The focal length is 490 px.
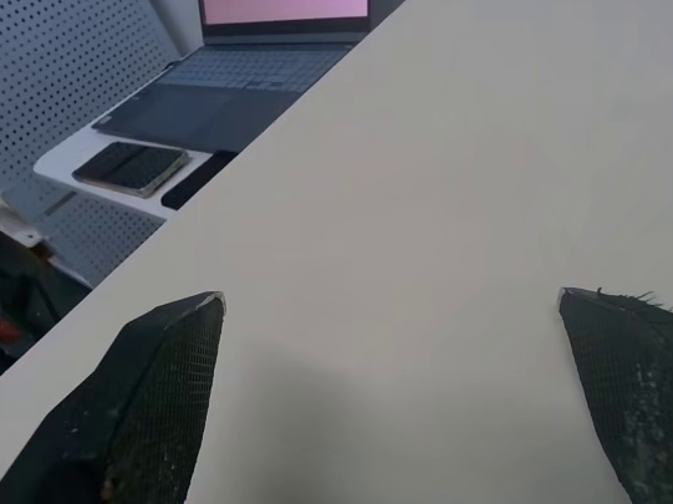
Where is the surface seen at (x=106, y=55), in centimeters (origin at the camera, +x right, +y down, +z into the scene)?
(-46.7, -40.0, 101.5)

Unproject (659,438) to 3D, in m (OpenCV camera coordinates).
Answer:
(0.045, 0.026, 0.066)

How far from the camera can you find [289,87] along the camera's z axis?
0.599 metres

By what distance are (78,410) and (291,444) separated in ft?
0.154

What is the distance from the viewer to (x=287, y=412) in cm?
10.5

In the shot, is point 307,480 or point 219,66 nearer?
point 307,480

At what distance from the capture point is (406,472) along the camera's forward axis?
9.1 centimetres

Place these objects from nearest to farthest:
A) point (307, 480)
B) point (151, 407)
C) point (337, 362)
1. point (151, 407)
2. point (307, 480)
3. point (337, 362)

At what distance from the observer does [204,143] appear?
553 mm

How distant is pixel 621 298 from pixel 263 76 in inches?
24.66

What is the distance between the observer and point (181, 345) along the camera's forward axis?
0.079 metres

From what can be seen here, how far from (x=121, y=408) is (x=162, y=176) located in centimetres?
50.7

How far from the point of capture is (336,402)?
0.106 metres

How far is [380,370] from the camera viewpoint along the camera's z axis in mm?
111

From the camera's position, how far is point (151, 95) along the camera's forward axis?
29.50 inches

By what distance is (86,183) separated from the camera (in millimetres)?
609

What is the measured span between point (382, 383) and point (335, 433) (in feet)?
0.051

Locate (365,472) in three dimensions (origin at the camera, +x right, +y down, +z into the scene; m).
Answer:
(0.005, 0.042, 0.092)

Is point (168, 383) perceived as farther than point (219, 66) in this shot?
No

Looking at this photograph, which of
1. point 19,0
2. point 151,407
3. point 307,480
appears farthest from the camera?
point 19,0

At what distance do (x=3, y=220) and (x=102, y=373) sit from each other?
1.099 meters

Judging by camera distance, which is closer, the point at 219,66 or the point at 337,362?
the point at 337,362

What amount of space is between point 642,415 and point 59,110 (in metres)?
1.118
